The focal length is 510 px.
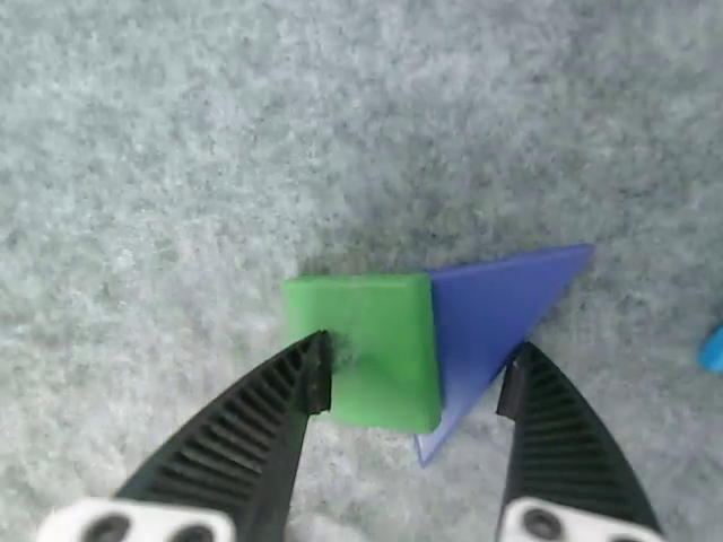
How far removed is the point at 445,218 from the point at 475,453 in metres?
0.06

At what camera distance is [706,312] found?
0.12 metres

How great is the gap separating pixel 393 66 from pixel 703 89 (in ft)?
0.23

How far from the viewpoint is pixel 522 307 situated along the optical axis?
11.6 cm

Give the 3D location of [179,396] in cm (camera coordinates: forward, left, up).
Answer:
(14.0, 4.8, -3.6)

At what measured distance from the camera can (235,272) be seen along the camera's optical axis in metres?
0.13

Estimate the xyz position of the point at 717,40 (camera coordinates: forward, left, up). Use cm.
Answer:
(11.1, -7.9, 4.9)

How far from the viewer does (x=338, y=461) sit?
138 mm

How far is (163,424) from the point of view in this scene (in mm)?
142

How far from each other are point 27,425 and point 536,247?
0.486 feet

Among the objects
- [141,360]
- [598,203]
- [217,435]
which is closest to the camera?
[217,435]

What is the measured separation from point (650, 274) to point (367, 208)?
6.8 centimetres

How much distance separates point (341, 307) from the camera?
12.0 centimetres

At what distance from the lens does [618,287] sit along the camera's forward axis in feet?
0.40

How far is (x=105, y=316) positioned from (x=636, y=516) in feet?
0.42

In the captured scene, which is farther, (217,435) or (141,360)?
(141,360)

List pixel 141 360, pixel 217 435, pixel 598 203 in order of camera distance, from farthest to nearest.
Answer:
pixel 141 360 → pixel 598 203 → pixel 217 435

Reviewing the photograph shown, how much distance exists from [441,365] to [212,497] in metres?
0.06

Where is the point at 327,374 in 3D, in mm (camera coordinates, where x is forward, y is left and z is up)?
(115, 6, -25)

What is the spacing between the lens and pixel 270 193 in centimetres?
12.8

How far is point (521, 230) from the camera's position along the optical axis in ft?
0.40

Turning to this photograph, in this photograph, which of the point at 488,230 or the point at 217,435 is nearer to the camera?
the point at 217,435
